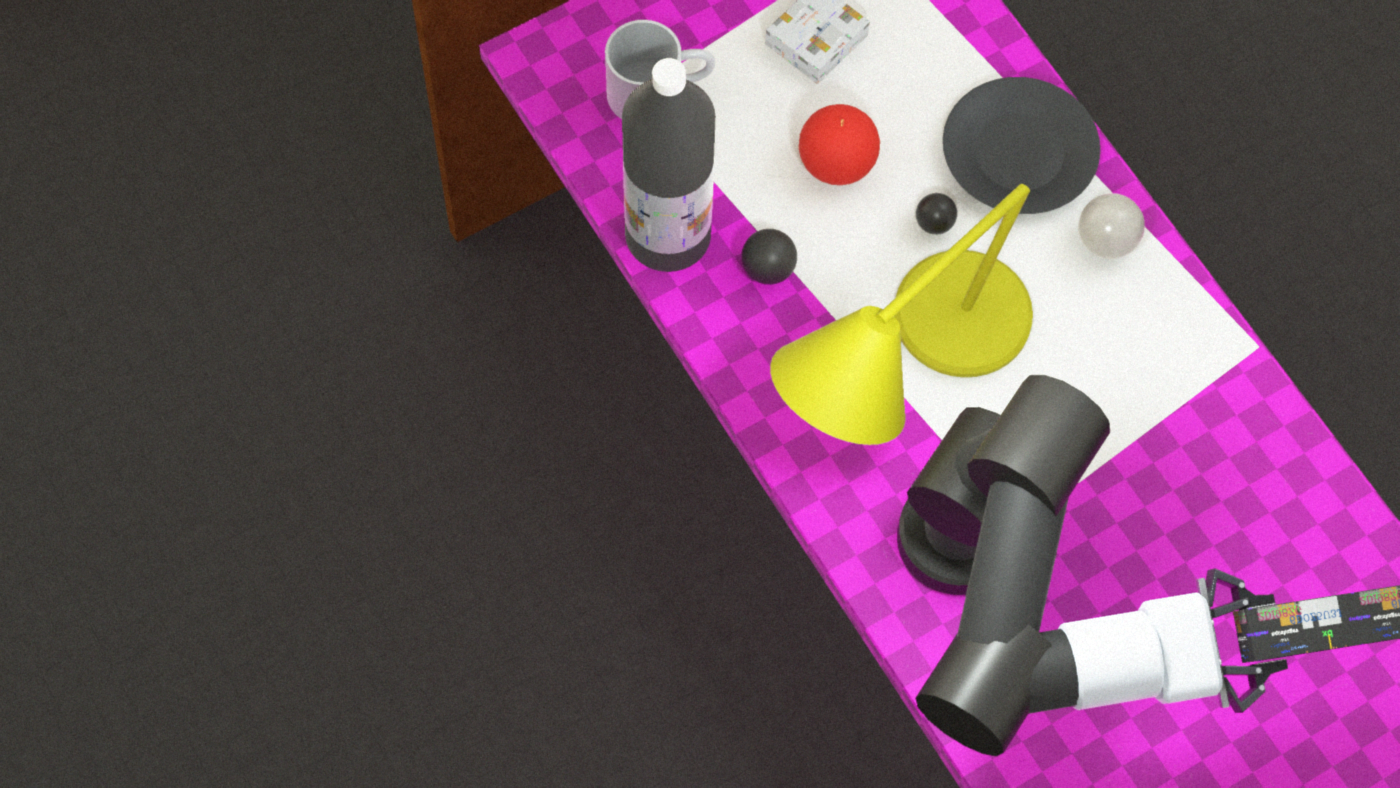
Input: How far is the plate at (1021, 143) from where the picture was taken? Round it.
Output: 258 cm
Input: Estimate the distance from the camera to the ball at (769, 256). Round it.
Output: 247 cm
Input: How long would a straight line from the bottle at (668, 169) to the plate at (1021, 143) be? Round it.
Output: 45 cm
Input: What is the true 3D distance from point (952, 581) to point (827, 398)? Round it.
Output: 24 cm
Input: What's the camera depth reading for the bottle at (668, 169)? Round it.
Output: 233 cm
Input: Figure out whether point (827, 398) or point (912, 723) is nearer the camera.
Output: point (827, 398)
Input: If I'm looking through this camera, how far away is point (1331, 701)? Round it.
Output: 235 cm
